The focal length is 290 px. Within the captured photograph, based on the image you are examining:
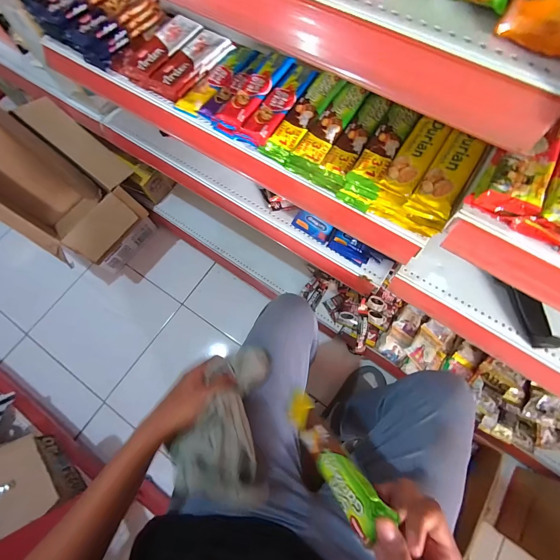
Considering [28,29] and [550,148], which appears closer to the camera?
[550,148]

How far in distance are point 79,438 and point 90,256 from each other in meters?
0.602

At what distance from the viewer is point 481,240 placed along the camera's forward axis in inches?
13.75

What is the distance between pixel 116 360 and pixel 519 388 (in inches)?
51.44

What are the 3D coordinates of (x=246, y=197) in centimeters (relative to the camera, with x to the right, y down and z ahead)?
(-8.3, -20.6, 71.5)

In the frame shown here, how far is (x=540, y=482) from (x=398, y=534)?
88.3cm

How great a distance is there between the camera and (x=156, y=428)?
0.353 meters

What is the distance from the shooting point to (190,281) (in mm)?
1200

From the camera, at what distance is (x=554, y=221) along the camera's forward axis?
11.61 inches

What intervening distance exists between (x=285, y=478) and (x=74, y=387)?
3.003 ft

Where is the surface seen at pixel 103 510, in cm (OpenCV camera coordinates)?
(-18.9, 24.7, 30.7)

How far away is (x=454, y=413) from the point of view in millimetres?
457

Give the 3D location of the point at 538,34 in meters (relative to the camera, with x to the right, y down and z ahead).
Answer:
(0.194, -0.184, 0.215)

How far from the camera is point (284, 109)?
1.581 feet

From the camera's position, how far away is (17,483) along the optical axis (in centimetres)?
60.0

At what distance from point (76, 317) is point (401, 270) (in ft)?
3.744

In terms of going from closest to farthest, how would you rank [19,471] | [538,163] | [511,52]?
[511,52], [538,163], [19,471]

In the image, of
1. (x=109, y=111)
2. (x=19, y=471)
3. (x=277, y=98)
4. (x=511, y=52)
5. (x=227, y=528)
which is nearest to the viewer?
(x=511, y=52)

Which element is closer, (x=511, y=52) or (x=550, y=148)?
(x=511, y=52)

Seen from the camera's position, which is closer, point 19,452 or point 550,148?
point 550,148

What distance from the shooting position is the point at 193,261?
3.873ft

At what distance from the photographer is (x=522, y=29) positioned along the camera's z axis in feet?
0.710

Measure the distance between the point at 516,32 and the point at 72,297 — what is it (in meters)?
1.328
